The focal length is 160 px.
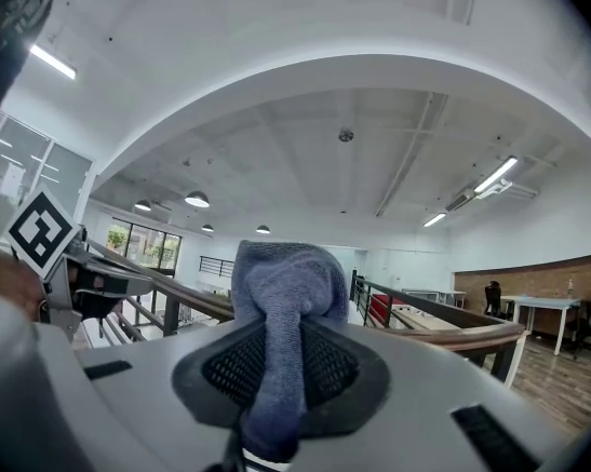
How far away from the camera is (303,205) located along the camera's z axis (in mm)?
6626

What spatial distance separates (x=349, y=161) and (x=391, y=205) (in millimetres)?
2621

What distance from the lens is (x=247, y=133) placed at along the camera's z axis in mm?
2934

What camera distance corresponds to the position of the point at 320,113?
2.38m

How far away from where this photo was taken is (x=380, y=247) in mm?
5930

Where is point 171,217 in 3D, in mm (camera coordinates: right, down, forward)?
(-4383, -658, 4832)

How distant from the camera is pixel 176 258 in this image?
6.95 meters

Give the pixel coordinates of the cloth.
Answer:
(281, 320)

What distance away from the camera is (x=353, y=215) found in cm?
633.2

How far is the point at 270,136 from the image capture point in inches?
118.88

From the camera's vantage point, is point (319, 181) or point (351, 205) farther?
point (351, 205)

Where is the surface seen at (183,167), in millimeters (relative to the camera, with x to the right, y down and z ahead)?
(-3243, -2004, 3915)

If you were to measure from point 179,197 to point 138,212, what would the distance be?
171.1 cm

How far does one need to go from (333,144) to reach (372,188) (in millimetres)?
2148

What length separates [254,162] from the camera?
12.971 feet

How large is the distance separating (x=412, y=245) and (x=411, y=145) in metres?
4.39

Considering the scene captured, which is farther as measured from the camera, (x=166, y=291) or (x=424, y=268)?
(x=424, y=268)

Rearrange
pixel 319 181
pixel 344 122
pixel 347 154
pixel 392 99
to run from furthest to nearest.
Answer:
pixel 319 181
pixel 347 154
pixel 344 122
pixel 392 99
